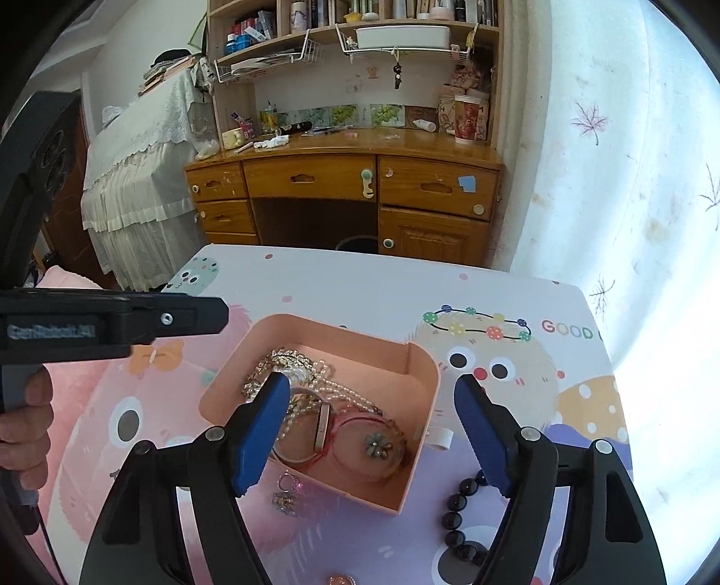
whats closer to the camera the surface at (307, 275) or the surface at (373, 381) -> The surface at (373, 381).
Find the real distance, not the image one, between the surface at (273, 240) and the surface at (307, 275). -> 0.835 meters.
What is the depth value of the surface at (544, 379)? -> 0.245 meters.
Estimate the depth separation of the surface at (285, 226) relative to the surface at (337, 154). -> 0.420 meters.
